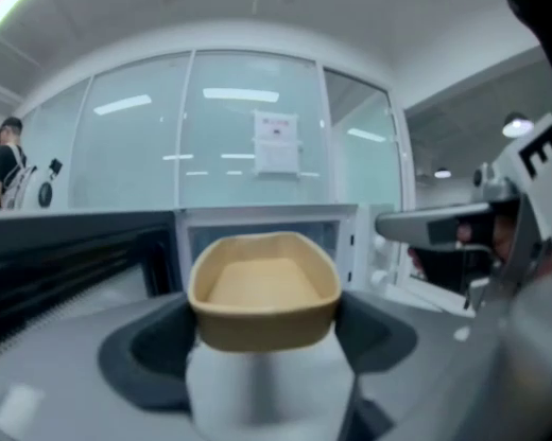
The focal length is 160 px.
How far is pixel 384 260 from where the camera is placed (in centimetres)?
29.6

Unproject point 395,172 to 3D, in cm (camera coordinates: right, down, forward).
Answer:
(127.1, -50.0, 145.6)

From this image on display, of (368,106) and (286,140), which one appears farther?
(368,106)

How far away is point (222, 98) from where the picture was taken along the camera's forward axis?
0.94 m

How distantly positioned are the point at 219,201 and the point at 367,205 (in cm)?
91.7

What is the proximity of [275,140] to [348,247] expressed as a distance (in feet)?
3.21

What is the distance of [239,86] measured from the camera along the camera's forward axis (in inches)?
37.92

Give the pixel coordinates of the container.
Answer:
(262,287)

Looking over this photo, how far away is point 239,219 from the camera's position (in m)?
0.25

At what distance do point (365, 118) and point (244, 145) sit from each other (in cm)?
131.0

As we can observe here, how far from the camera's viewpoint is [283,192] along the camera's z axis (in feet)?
3.61

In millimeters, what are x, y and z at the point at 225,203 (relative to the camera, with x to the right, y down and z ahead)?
(-334, -116, 1022)

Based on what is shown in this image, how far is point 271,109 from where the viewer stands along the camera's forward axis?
1030mm

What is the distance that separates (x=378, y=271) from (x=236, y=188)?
36.64 inches

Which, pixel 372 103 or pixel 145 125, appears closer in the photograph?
pixel 145 125

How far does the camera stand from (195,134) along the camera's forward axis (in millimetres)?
930

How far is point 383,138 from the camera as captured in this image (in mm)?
1429

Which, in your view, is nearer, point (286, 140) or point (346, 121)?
point (286, 140)
